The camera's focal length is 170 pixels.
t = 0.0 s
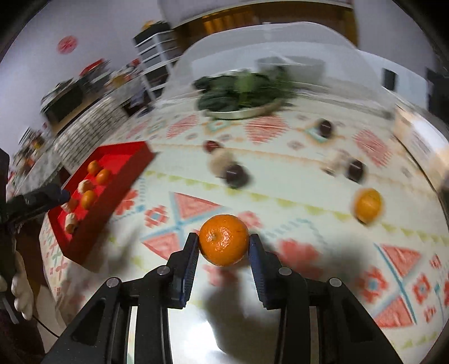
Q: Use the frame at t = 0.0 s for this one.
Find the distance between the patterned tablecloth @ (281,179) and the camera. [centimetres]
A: 18.8 centimeters.
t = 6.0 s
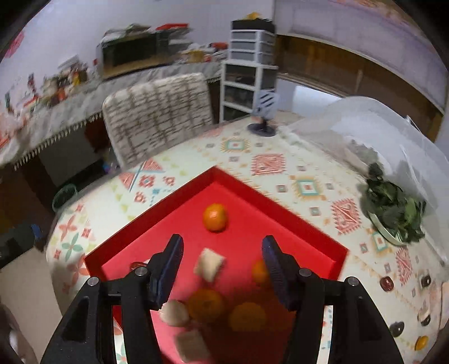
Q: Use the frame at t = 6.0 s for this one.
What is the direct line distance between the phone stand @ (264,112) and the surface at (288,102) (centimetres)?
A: 117.3 centimeters.
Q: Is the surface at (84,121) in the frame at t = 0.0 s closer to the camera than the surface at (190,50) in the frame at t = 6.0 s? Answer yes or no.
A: Yes.
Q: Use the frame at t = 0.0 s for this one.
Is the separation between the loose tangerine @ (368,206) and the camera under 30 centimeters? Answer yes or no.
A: Yes.
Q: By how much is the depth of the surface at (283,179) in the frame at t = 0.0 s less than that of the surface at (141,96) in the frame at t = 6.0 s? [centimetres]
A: 23.9 centimeters.
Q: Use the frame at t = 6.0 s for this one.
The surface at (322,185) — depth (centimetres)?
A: 30.0 centimeters.
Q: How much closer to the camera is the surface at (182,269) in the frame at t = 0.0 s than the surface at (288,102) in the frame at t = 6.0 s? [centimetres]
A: 120.3 centimeters.
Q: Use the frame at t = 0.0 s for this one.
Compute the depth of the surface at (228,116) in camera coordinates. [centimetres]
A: 29.7 centimeters.
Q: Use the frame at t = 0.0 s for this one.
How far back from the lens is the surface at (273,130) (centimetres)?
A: 25.3 centimeters.
